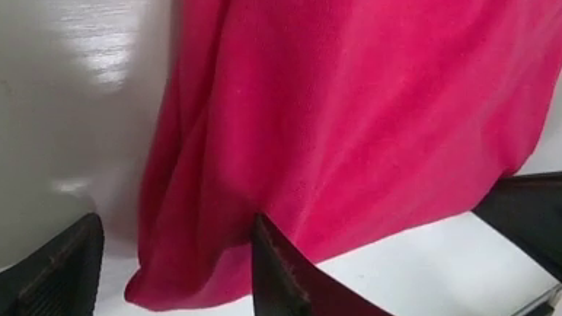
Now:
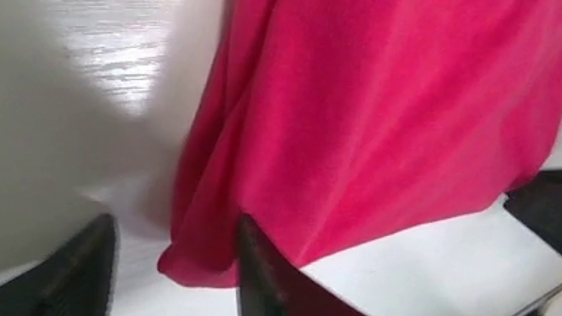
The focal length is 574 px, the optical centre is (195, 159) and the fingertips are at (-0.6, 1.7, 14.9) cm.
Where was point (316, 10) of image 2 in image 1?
[266, 30]
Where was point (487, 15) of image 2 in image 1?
[453, 21]
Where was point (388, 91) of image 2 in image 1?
[350, 103]
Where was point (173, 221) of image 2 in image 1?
[140, 241]
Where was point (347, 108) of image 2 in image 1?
[306, 124]
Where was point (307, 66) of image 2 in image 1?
[261, 86]
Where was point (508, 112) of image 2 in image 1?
[488, 116]
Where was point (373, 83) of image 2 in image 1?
[332, 96]
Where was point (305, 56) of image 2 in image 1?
[257, 76]
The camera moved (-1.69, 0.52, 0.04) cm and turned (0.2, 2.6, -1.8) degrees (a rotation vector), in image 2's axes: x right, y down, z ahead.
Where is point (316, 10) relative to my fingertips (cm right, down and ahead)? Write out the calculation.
Match in image 1: (266, 30)
Lens distortion: small
With the camera's turn undone = (266, 30) rotated by (-0.2, -2.6, 1.8) degrees = (244, 35)
Shift in x = 244 - 316 = -72 px
Pixels from centre = 244 - 195 = 49 px
Depth = (focal length × move right - pixels from centre × move ahead) / shift = (574 × (-1.69) - 49 × 0.04) / (-72) = (-970.06 - 1.96) / (-72) = -972.02 / (-72) = 13.5 cm
Right of the camera = (x - centre x) × depth / focal length = (316 - 195) × 13.5 / 574 = 2.8 cm
Down from the camera = (y - centre y) × depth / focal length = (10 - 159) × 13.5 / 574 = -3.5 cm
Offset = (right, down, depth) - fingertips = (2.8, -3.5, 13.5) - (-0.6, 1.7, 14.9) = (3.4, -5.2, -1.4) cm
Is that point where the fingertips would close? no
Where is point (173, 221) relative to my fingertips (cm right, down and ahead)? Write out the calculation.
Match in image 1: (140, 241)
Lens distortion: small
With the camera's turn undone = (140, 241) rotated by (-0.2, -2.6, 1.8) degrees = (111, 241)
Shift in x = 111 - 173 = -62 px
Pixels from centre = 111 - 195 = -84 px
Depth = (focal length × move right - pixels from centre × move ahead) / shift = (574 × (-1.69) - (-84) × 0.04) / (-62) = (-970.06 - (-3.36)) / (-62) = -966.7 / (-62) = 15.6 cm
Right of the camera = (x - centre x) × depth / focal length = (173 - 195) × 15.6 / 574 = -0.6 cm
Down from the camera = (y - centre y) × depth / focal length = (221 - 159) × 15.6 / 574 = 1.7 cm
Offset = (right, down, depth) - fingertips = (-0.6, 1.7, 15.6) - (-0.6, 1.7, 14.9) = (0.0, 0.0, 0.7) cm
Is that point where the fingertips would close? yes
